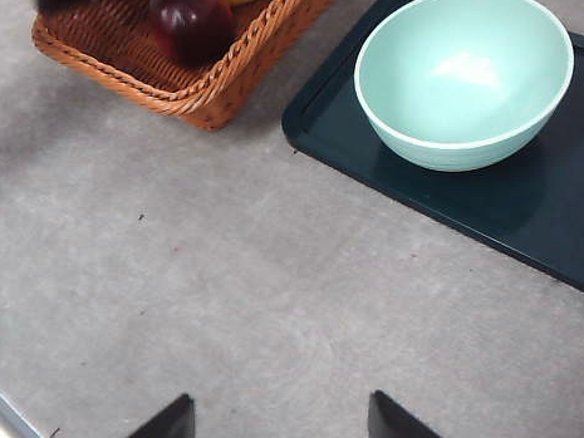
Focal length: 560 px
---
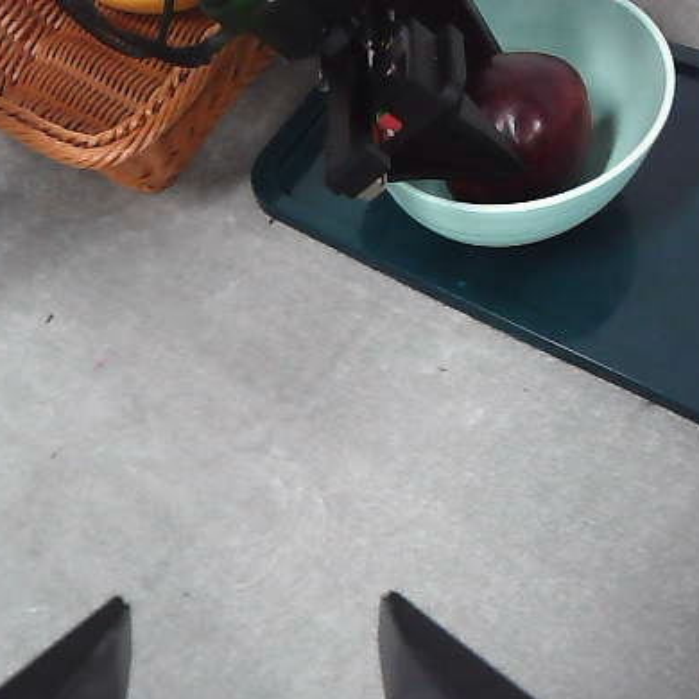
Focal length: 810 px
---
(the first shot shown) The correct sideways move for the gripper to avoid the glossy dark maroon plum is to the right.
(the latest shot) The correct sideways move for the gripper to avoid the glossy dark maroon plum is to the left.
